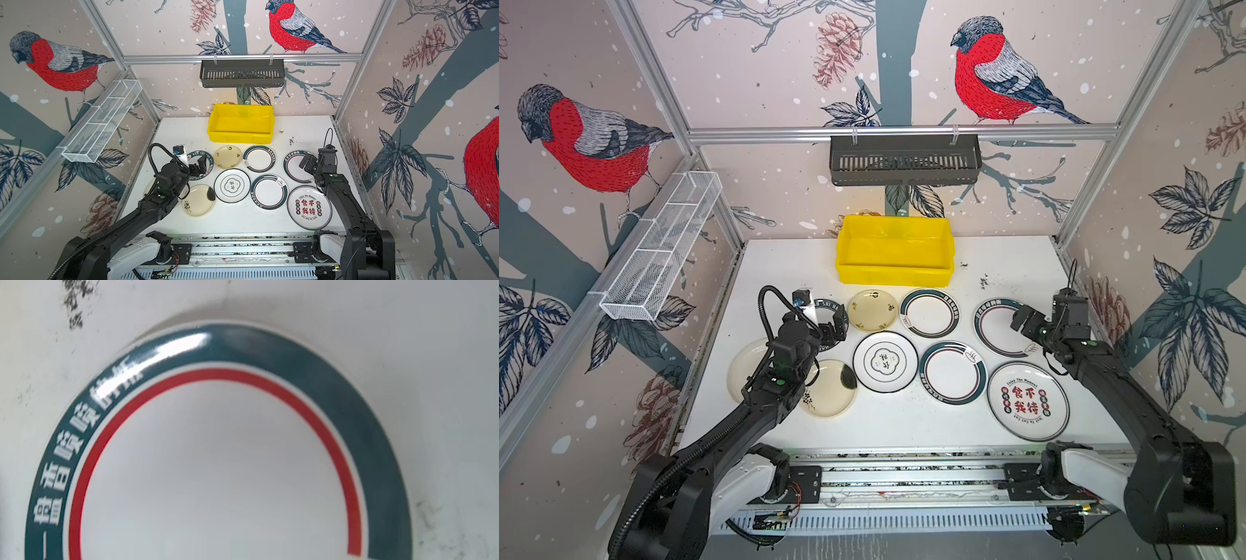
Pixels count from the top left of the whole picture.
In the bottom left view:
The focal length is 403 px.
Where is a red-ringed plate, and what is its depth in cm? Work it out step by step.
Position in the image: (214, 519)
Endpoints: (25, 548), (413, 548)
Apparent size = 413 - 25 = 388 px
True size ~ 19.9 cm
Depth = focal length * true size / apparent size = 403 * 19.9 / 388 = 20.7 cm
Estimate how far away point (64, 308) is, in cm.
28.8
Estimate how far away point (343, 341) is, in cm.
21.8
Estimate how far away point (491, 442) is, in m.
0.183
